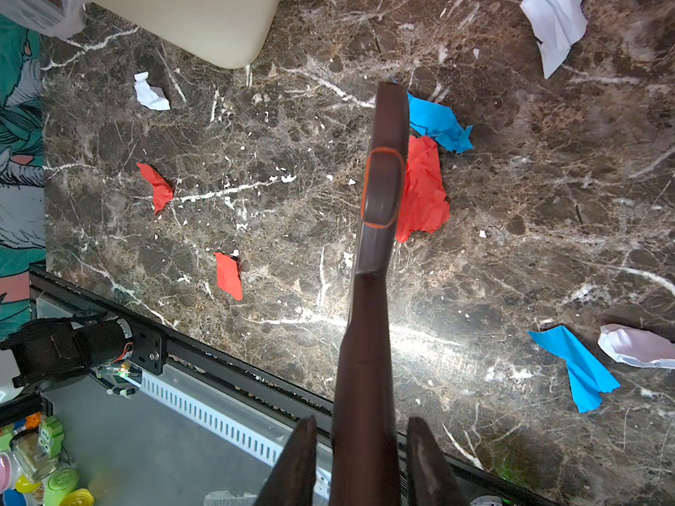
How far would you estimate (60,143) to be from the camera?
0.587 meters

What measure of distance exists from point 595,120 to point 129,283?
2.160 feet

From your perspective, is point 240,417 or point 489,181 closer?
point 489,181

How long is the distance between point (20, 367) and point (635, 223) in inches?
26.64

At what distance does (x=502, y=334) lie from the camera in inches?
11.21

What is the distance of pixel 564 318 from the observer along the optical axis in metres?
0.261

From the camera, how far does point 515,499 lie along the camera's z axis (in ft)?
0.882

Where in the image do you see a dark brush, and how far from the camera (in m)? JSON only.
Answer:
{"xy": [381, 194], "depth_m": 0.124}

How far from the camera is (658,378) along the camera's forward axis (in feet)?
0.766

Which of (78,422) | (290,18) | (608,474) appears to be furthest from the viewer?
(78,422)

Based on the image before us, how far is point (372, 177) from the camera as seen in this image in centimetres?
12.4

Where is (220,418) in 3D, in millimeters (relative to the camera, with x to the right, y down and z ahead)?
(-176, 237, 466)

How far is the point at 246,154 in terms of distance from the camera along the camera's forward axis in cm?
40.5

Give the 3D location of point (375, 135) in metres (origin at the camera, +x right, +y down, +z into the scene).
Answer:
(0.017, -0.046, 0.129)

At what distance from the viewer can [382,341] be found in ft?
0.366

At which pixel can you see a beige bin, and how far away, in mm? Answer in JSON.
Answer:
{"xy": [192, 22], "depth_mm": 306}

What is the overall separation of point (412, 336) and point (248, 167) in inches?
11.26

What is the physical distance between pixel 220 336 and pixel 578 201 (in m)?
0.460

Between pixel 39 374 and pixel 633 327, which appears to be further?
pixel 39 374
